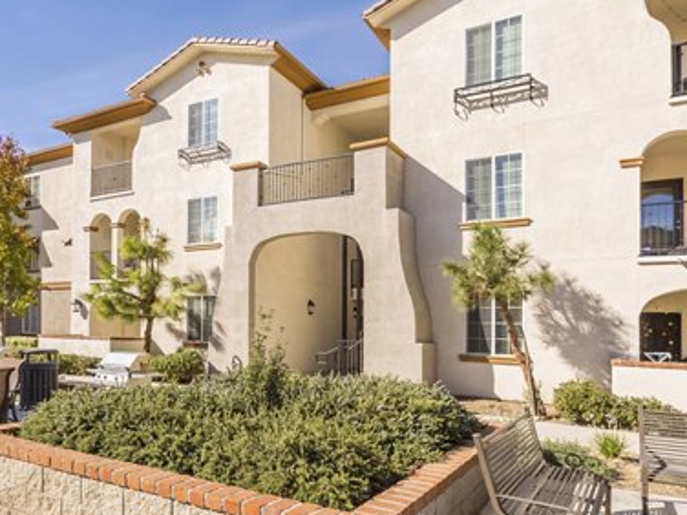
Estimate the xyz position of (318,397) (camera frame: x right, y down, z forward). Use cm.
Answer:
(-30, 163, 642)

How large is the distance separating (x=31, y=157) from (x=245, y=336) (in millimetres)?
15751

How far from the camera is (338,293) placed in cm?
1967

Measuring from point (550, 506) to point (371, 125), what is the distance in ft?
54.1

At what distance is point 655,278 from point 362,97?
32.0 feet

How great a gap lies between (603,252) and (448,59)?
20.9ft

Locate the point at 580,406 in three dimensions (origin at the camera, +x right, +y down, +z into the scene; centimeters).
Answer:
(468, 294, 1123)

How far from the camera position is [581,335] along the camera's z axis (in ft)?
41.9

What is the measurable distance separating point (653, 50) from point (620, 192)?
323 centimetres

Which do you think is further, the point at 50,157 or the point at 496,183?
the point at 50,157

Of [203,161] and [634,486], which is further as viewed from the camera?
[203,161]

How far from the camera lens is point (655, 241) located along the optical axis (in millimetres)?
13505

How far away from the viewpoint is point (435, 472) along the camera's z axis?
4.89 meters

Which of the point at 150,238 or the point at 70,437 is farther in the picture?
the point at 150,238

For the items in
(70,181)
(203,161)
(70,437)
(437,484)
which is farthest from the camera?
(70,181)

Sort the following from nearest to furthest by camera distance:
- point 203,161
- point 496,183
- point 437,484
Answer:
point 437,484 → point 496,183 → point 203,161

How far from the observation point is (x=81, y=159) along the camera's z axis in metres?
21.2

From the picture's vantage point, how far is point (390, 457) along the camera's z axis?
5011mm

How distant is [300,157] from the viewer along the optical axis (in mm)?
17834

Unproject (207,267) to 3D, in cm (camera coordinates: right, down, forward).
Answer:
(-457, 32, 1782)

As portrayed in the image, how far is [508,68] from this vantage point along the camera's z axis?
13.8 meters

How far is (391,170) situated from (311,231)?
2.61 metres

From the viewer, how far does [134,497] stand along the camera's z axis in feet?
14.4
